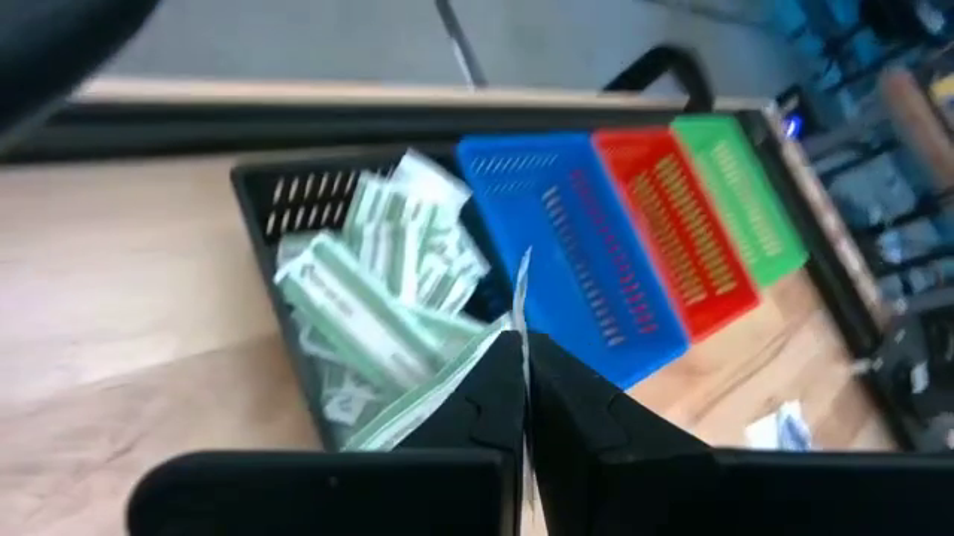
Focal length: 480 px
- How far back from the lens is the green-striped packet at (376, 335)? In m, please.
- Depth: 0.197 metres.
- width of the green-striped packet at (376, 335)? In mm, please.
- Looks like 30 millimetres.
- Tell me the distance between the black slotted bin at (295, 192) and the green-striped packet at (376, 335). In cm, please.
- Roughly 7.6 centimetres in a straight line.
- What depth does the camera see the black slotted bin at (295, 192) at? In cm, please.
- Close to 21.6 centimetres.
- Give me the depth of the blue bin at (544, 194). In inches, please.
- Depth: 13.7 inches.
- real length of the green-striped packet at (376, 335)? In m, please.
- Probably 0.069 metres.
